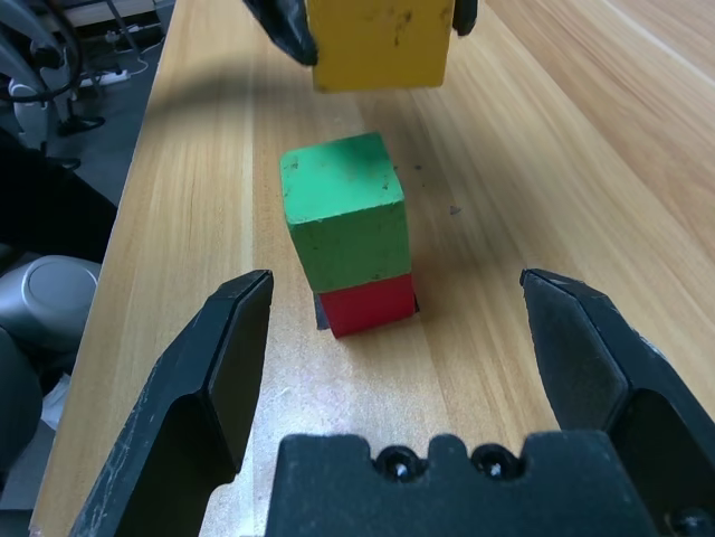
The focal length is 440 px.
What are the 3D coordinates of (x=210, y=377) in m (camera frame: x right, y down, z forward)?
(-0.027, 0.021, 0.082)

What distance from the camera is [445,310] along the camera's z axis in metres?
0.207

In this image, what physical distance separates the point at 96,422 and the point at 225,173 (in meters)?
0.168

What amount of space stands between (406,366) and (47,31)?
196.2cm

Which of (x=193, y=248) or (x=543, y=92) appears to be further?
(x=543, y=92)

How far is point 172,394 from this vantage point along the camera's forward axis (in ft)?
0.255

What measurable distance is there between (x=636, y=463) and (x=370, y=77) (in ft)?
0.369

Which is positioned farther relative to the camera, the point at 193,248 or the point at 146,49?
the point at 146,49

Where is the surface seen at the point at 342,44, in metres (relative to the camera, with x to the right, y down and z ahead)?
(-0.002, -0.061, 0.119)

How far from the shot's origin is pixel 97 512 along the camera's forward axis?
0.202ft

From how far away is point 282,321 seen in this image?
0.215m

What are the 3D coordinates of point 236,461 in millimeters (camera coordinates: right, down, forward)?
(-24, 40, 90)

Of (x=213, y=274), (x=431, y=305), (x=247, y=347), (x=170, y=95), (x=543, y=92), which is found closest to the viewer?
(x=247, y=347)

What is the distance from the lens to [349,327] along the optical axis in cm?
20.1

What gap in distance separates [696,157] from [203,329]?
11.21 inches

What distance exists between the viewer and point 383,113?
31.5 cm

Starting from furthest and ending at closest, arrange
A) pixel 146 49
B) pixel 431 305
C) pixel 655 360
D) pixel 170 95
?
pixel 146 49 → pixel 170 95 → pixel 431 305 → pixel 655 360

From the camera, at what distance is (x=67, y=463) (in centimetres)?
18.3

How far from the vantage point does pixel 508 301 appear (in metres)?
0.205

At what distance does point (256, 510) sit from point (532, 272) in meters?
0.131

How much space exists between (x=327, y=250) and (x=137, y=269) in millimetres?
148

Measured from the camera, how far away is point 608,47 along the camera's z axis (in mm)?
331

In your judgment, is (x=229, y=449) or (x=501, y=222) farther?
(x=501, y=222)
